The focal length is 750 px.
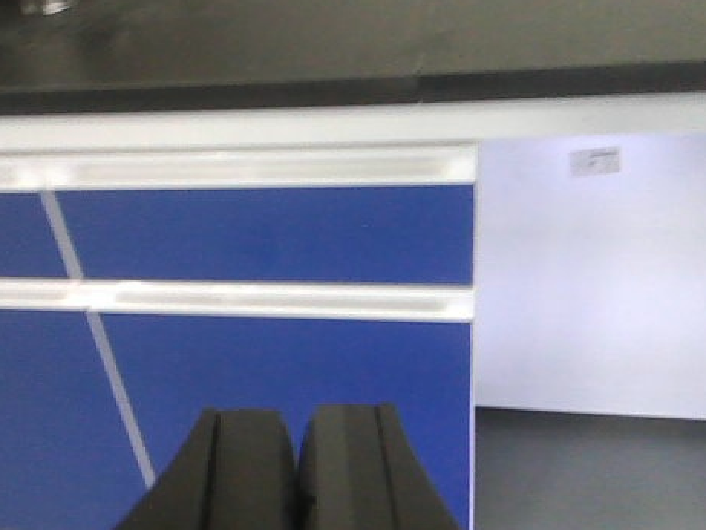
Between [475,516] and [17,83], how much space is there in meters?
0.848

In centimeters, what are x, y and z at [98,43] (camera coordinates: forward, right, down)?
(70.2, -24.0, -20.9)

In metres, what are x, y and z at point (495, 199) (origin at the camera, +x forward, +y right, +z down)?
(1.043, 0.192, -0.088)

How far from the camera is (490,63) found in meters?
0.577

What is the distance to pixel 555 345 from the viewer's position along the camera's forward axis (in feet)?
3.856

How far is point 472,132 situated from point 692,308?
24.71 inches

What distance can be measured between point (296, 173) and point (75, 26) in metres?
0.296

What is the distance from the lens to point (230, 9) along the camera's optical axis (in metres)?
0.733

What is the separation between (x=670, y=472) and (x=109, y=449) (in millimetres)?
801

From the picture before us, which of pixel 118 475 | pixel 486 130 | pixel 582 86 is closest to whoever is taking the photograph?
pixel 582 86

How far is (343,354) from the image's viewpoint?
2.594 ft

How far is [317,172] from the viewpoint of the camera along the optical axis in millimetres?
662

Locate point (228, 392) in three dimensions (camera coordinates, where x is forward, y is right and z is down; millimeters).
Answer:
(854, -141, 147)

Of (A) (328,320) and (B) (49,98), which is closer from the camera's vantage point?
(B) (49,98)

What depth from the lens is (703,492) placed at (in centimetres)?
111.9

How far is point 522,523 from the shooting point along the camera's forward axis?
1.104 meters

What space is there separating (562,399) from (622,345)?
0.470 ft

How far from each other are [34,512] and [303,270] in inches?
24.88

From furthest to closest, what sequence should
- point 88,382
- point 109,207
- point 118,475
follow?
point 118,475 > point 88,382 > point 109,207

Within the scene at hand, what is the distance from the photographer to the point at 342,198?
678 millimetres

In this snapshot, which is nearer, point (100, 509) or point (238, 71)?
point (238, 71)

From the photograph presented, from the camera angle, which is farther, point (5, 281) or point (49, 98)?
point (5, 281)

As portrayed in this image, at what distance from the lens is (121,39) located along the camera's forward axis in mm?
707
